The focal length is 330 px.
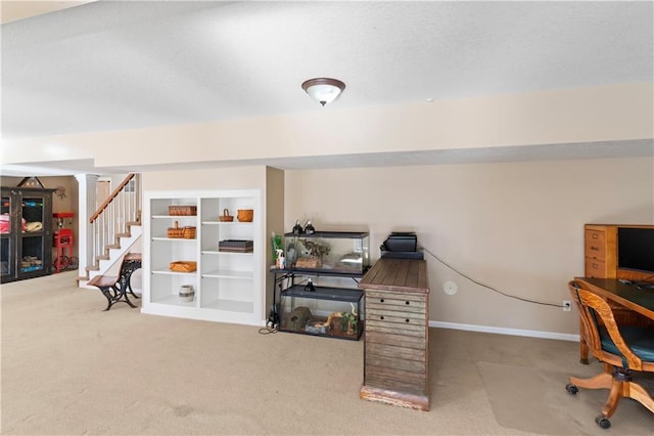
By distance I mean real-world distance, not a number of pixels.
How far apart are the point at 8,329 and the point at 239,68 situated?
4.20 m

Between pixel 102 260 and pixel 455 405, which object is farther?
pixel 102 260

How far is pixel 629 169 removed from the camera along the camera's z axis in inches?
129

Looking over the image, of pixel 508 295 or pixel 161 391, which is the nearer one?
pixel 161 391

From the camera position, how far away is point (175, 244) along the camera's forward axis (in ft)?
15.7

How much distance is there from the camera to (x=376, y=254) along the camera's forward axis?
405cm

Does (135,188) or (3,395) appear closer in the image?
(3,395)

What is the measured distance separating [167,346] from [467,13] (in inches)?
145

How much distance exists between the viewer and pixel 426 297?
7.41ft

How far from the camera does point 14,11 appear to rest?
1.22 metres

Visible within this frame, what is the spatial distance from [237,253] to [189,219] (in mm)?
1091

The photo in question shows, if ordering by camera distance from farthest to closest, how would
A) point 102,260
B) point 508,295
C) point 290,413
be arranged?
point 102,260
point 508,295
point 290,413

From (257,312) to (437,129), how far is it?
2.85m

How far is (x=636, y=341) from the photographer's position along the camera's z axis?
2.23 metres

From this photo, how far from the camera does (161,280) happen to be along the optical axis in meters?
4.57

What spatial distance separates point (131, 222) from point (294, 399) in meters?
4.46

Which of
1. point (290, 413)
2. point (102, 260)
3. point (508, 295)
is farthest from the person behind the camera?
point (102, 260)

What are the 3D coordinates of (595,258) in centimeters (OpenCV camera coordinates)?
(264, 40, 320)

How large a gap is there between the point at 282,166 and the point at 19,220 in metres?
5.75

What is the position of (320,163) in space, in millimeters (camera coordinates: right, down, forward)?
(-74, -605, 3602)

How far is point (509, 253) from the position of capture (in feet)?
12.0

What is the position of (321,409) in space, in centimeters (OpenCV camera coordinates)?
(-4, 134, 228)

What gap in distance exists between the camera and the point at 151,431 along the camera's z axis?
205 centimetres
